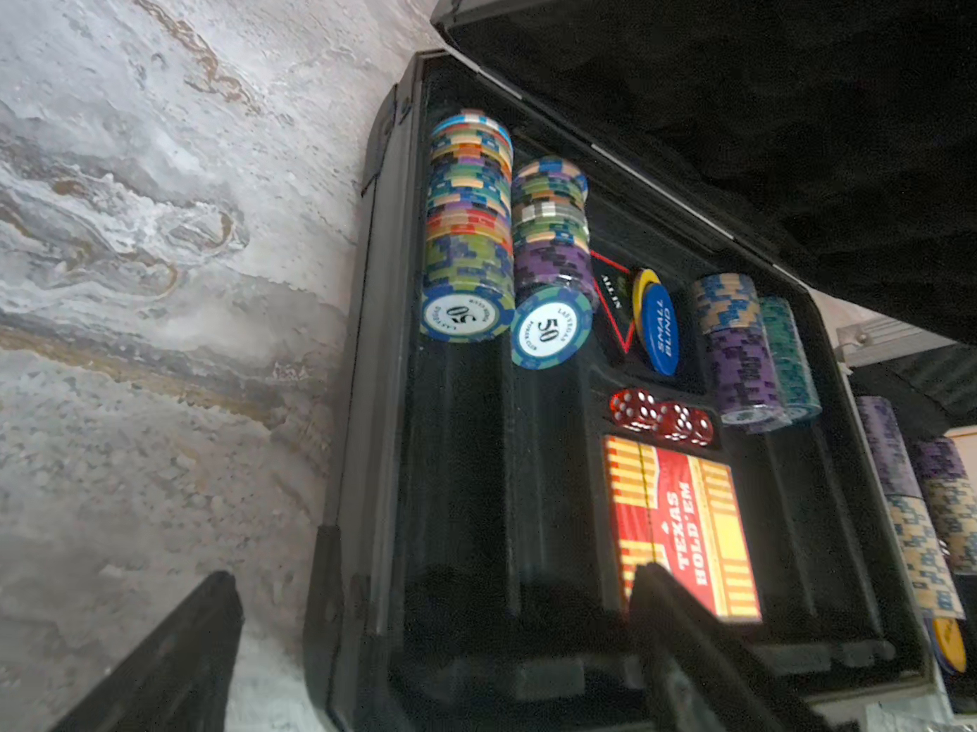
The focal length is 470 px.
How far does the hand have to reach forward to get level with the blue chip at 657,307?
Answer:
15.5 cm.
In this picture, the blue chip at 657,307 is left of the gripper or right?
Answer:
Right.
